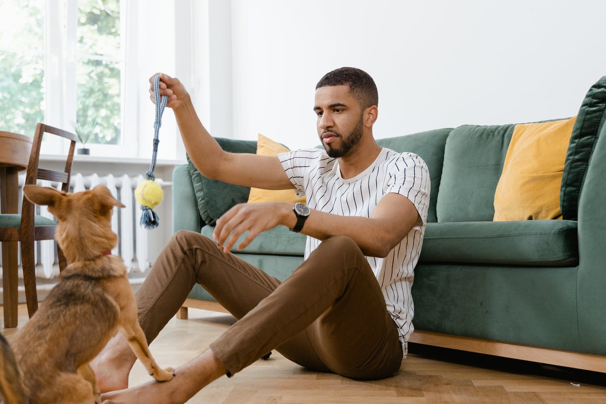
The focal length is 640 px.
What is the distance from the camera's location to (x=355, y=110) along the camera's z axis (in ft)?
5.96

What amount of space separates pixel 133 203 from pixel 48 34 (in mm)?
1291

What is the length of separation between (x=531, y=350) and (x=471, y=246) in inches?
13.2

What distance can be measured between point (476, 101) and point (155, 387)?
223cm

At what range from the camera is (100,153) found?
4405mm

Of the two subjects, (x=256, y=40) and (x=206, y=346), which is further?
(x=256, y=40)

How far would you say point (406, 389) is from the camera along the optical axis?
1715 millimetres

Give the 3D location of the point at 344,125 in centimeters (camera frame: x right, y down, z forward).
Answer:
(11, -21, 179)

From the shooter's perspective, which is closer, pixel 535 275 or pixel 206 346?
pixel 535 275

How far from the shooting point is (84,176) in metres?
4.08

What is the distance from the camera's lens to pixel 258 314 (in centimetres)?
138

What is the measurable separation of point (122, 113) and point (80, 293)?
3.69 metres

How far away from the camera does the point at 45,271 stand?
3.82 m

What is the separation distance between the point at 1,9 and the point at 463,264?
351 centimetres

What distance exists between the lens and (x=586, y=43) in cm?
268

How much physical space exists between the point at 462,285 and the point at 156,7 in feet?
11.5

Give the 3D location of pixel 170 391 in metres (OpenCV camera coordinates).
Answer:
(-0.29, 0.41, 1.37)

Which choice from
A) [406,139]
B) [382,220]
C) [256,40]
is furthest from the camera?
[256,40]

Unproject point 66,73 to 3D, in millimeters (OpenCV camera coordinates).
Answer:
(-1609, -875, 4272)

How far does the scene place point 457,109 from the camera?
10.3ft

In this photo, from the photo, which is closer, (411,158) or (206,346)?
(411,158)

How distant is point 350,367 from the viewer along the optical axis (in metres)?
1.72

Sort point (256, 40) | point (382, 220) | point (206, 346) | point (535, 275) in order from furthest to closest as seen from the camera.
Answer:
point (256, 40) → point (206, 346) → point (535, 275) → point (382, 220)
